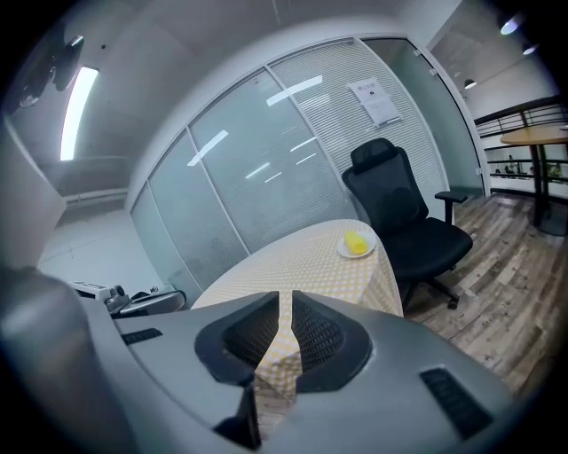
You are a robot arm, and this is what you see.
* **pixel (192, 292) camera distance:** 177 cm
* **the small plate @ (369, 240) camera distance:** 38 cm
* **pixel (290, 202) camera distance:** 116 cm
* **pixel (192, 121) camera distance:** 113 cm
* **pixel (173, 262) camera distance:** 169 cm
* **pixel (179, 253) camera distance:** 161 cm
